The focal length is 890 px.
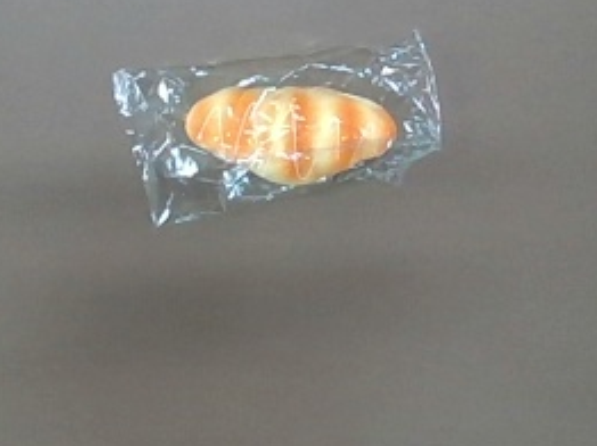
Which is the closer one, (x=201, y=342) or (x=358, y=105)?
(x=358, y=105)

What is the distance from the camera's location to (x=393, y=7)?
52.7cm

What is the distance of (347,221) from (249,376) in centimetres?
12.1

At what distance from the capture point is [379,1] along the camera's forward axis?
1.721 ft

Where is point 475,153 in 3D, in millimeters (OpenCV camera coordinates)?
(109, -44, 556)

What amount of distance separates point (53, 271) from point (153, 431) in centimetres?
12.5

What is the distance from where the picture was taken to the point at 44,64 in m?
0.519

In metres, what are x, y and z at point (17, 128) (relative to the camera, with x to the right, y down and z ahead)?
(-0.172, -0.058, 0.528)

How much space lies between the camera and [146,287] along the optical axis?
0.563m

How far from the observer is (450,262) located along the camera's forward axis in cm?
57.5

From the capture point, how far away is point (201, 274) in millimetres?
563

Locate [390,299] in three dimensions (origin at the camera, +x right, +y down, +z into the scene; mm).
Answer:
(58, 48, 578)

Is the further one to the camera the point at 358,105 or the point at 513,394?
the point at 513,394

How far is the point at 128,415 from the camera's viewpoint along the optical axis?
0.584 m

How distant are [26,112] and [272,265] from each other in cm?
18.0

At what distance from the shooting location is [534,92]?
54.8cm

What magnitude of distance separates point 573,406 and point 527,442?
0.127 feet

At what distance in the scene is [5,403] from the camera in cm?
57.5

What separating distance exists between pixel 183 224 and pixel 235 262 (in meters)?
0.042

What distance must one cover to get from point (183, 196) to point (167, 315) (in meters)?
0.079
